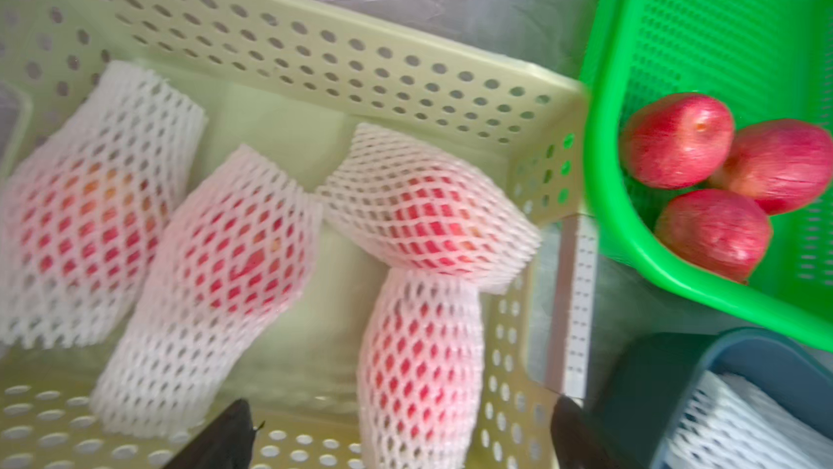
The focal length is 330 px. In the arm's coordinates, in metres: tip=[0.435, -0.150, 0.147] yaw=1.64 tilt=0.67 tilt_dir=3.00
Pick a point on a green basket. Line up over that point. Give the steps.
Green basket: pixel (755, 21)
Spot straight below the gripper: (381, 367)
Gap right in the picture ~ 0.337 m
Gap up in the picture ~ 0.257 m
Picture right, in the arm's axes = (cos(yaw), sin(yaw)) = (cos(1.64), sin(1.64)) = (-0.069, 0.998)
Picture up, in the arm's axes = (-sin(yaw), cos(yaw)) = (-0.998, -0.069)
Move = gap right * picture right + gap up * picture up = 0.337 * (-0.069, 0.998) + 0.257 * (-0.998, -0.069) = (-0.280, 0.319) m
New position = tip + move = (0.435, -0.150) + (-0.280, 0.319) = (0.155, 0.169) m
Distance to move = sqrt((-0.280)**2 + 0.319**2) = 0.424 m
Lined up before the move (within 0.02 m)? 0.424 >= 0.02, so no
